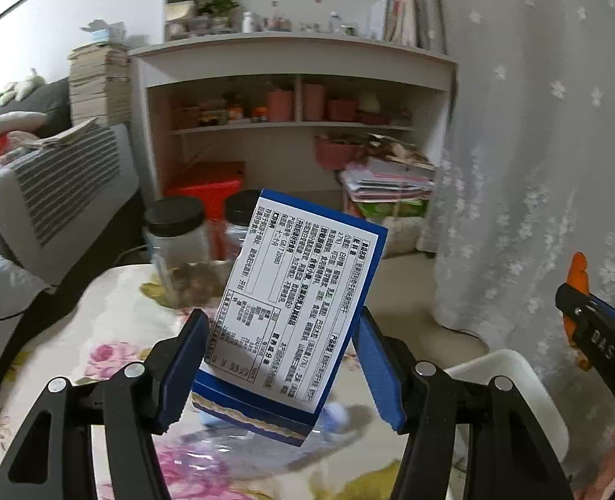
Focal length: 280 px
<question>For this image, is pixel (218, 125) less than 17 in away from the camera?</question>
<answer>no</answer>
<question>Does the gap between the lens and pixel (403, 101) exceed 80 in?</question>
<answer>no</answer>
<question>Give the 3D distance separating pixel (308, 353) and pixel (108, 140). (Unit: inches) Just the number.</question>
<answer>39.5</answer>
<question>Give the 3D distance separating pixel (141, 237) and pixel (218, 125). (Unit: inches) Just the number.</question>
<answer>21.6</answer>
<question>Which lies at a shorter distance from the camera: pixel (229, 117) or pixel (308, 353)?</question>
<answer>pixel (308, 353)</answer>
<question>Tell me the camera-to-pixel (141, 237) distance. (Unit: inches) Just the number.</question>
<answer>40.0</answer>
